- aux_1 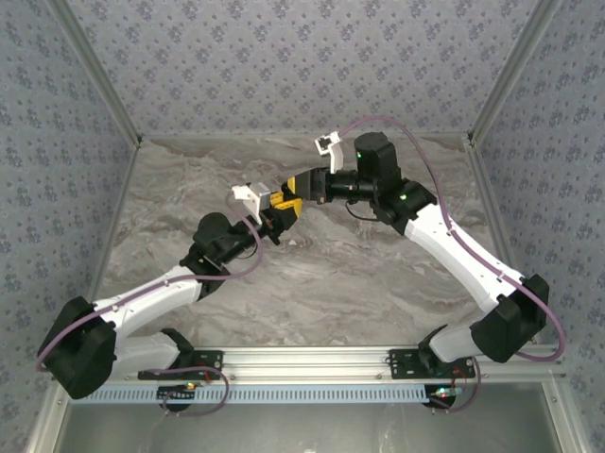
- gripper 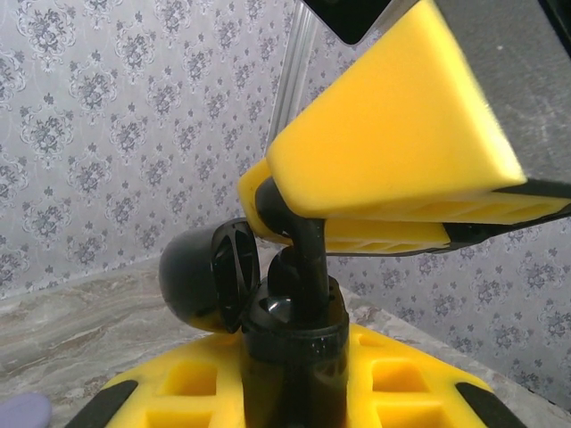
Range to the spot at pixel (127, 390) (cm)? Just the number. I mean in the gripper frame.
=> 6.6
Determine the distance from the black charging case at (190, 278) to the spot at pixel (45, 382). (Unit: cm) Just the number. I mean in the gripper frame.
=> 43.3
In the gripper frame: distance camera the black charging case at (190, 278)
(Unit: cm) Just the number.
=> 7.4
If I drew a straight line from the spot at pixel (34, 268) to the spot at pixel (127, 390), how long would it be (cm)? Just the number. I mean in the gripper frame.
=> 57.9
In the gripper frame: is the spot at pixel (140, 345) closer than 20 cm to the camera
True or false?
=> False.
